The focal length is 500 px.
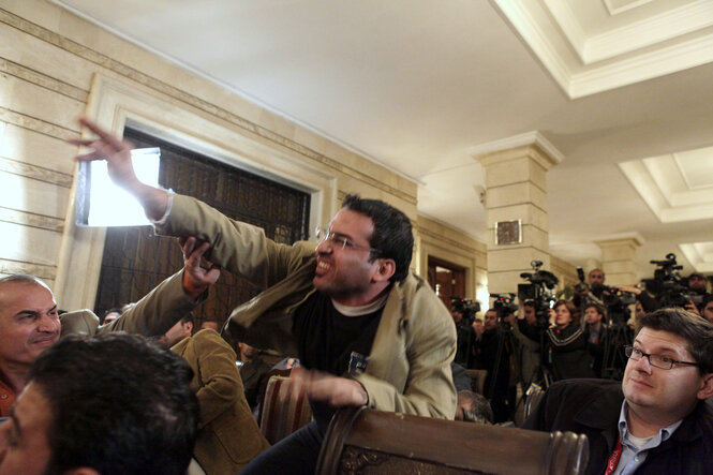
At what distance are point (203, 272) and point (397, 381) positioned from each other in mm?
574

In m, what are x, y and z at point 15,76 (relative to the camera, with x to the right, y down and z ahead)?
(-2.27, -1.07, 3.34)

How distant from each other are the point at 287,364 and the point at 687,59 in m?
4.09

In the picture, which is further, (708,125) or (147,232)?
(708,125)

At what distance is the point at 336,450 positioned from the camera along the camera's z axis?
75 centimetres

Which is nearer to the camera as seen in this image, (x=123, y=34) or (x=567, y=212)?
(x=123, y=34)

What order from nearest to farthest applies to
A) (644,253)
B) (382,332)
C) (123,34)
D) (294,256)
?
(382,332) → (294,256) → (123,34) → (644,253)

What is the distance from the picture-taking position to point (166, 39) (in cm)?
405

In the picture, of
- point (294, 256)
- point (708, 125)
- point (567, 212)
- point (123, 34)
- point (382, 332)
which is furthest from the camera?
point (567, 212)

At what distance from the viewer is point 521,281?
17.8ft

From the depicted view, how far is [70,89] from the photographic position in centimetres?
363

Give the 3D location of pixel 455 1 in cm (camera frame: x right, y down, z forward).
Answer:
(71, -169, 361)

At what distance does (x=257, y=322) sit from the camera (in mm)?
1429

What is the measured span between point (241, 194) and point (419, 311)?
4.09m

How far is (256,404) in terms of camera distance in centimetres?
315

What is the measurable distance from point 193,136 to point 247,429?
3113mm

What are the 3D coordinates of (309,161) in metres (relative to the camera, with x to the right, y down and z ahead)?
(-0.51, -0.83, 5.47)

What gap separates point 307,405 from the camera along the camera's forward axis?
70.9 inches

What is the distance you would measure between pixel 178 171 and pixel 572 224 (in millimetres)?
7460

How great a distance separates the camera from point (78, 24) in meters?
3.72

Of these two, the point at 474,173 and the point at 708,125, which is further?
the point at 474,173

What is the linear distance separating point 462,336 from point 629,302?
138cm

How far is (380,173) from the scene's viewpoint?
21.0 feet
